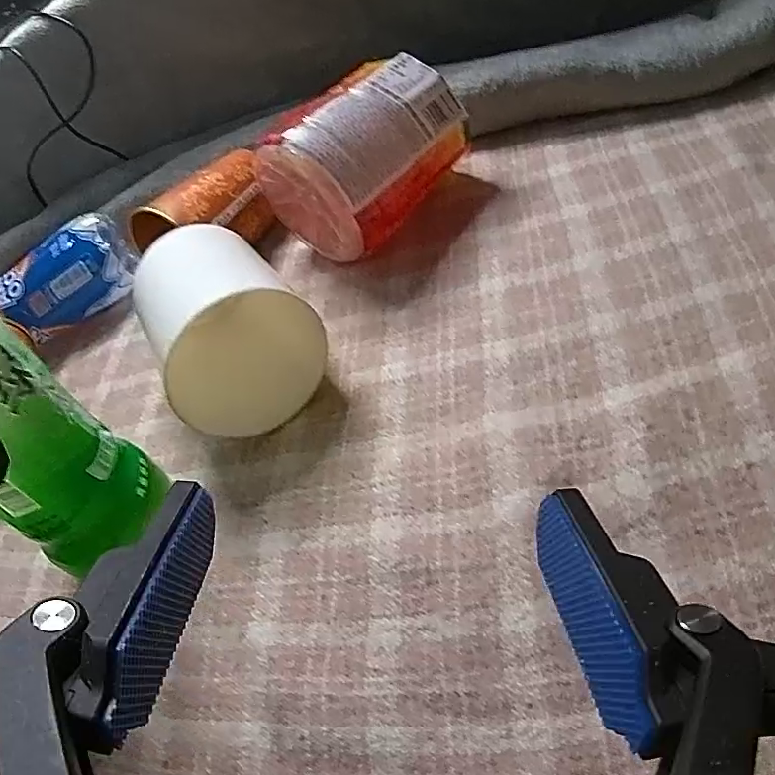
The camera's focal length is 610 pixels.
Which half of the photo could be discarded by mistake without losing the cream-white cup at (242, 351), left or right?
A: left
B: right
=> B
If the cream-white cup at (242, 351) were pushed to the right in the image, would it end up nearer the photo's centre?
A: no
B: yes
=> B
